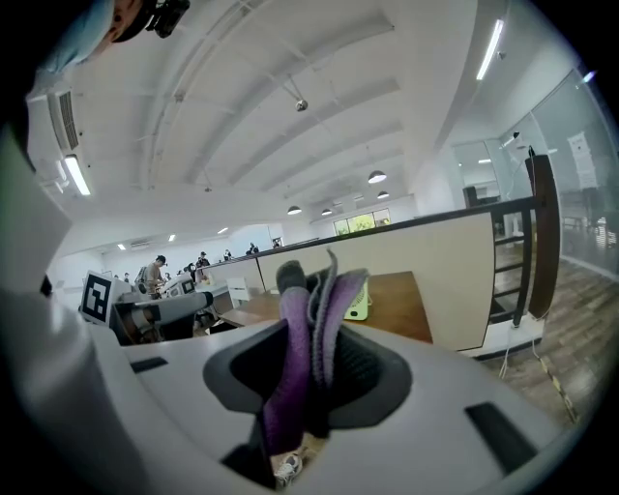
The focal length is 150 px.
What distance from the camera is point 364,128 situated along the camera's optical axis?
3123 millimetres

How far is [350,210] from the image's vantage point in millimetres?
5953

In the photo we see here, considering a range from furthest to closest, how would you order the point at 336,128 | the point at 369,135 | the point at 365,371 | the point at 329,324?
the point at 369,135
the point at 336,128
the point at 329,324
the point at 365,371

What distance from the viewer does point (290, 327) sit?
0.299ft

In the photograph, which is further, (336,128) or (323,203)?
(323,203)

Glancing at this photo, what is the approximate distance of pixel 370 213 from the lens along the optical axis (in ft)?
18.980

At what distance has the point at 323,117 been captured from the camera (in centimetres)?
270.3

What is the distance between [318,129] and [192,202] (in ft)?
14.695

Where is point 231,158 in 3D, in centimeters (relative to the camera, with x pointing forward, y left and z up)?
(335.6, 222.1, 253.6)

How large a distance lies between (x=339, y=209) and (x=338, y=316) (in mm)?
6442

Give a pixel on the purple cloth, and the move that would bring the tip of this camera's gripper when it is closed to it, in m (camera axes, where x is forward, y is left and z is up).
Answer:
(307, 334), offset (-0.020, -0.004, -0.002)

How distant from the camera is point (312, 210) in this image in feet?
21.634

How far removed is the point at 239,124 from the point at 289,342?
12.289ft

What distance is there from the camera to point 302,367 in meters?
0.080

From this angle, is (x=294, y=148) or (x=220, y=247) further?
(x=220, y=247)

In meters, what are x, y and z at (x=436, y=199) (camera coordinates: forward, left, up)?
(2.972, -3.233, 1.285)

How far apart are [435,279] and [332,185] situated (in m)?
5.720

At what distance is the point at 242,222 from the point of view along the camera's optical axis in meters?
5.230
